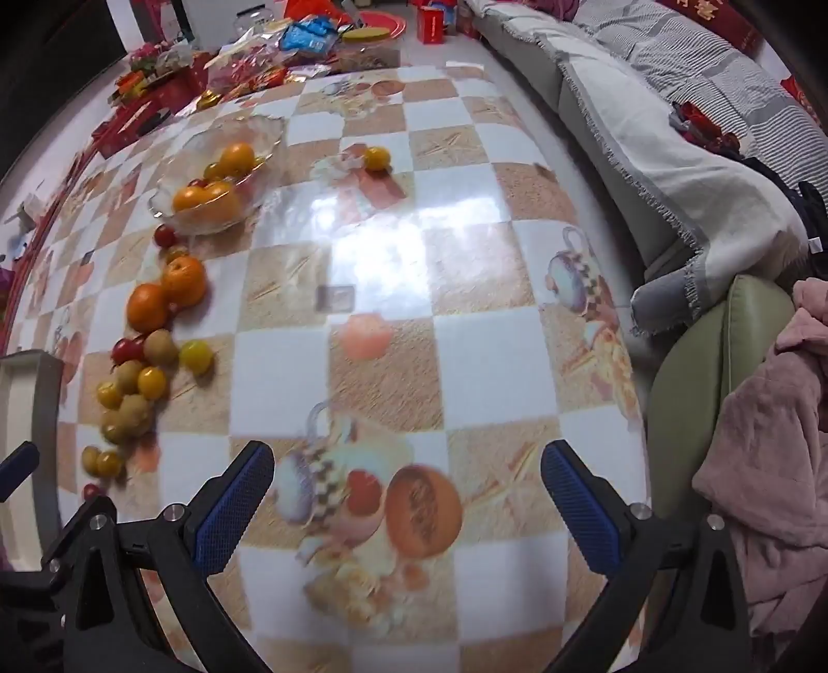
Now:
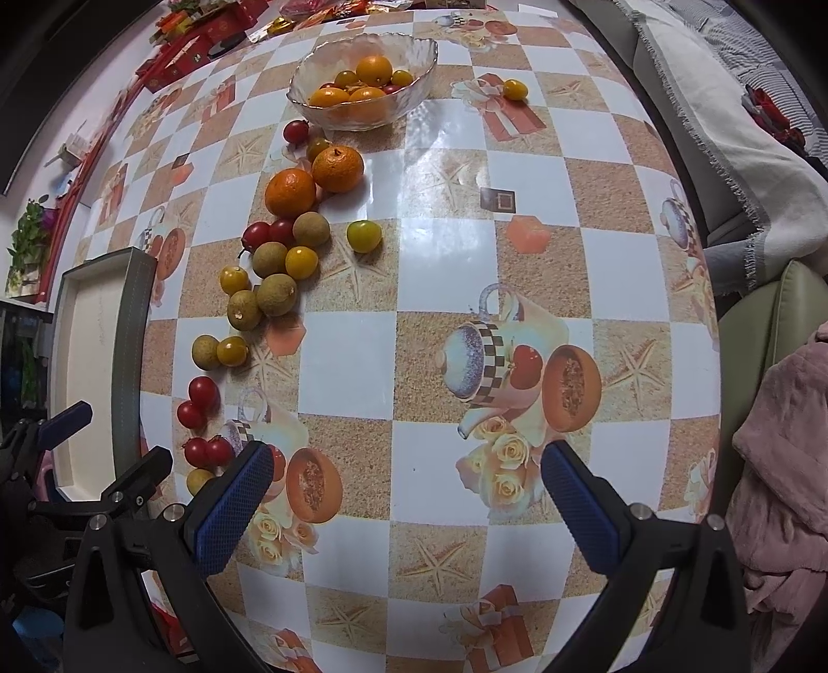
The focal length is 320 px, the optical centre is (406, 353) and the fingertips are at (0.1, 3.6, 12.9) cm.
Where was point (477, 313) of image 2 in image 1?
[305, 437]
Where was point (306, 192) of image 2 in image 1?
[156, 308]
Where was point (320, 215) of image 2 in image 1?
[168, 332]
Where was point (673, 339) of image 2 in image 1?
[563, 435]
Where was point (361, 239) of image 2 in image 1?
[191, 361]
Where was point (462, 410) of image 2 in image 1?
[299, 538]
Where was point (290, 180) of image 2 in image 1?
[143, 296]
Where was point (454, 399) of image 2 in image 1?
[290, 526]
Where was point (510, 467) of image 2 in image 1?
[358, 595]
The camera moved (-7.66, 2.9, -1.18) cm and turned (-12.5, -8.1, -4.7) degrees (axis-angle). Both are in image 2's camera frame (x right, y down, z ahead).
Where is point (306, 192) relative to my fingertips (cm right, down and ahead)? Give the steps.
Match in image 1: (156, 308)
Lens distortion: too large to triangulate
Estimated depth ≈ 19.1 cm
Right of the camera ≈ -6.9 cm
Down from the camera ≈ -11.1 cm
Offset = (right, down, depth) - fingertips = (-6.9, -11.1, 19.1) - (0.1, 3.6, 12.9) = (-7.0, -14.7, 6.2) cm
Between the fingers? no
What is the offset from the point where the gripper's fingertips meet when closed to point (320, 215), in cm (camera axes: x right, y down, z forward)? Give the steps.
Match in image 1: (168, 332)
Lens distortion: too large to triangulate
Estimated depth ≈ 19.4 cm
Right of the camera ≈ -5.8 cm
Down from the camera ≈ -9.3 cm
Offset = (right, down, depth) - fingertips = (-5.8, -9.3, 19.4) - (0.1, 3.6, 12.9) = (-5.9, -12.9, 6.5) cm
Between the fingers? no
